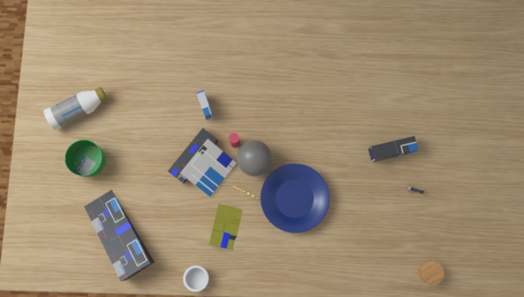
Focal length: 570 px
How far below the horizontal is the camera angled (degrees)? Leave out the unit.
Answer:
80
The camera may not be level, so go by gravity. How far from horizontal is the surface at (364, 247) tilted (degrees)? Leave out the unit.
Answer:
0
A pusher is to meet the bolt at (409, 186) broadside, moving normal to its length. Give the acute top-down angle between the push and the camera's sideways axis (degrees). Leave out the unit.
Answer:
76
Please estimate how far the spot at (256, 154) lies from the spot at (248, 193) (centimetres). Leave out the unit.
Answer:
10
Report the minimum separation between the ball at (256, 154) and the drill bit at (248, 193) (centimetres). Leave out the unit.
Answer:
4
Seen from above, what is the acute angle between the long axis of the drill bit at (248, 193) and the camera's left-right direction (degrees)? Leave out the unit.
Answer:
27
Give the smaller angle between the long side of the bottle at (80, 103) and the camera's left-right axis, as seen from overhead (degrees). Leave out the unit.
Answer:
28
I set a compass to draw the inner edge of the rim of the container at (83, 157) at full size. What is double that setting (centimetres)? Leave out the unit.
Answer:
7
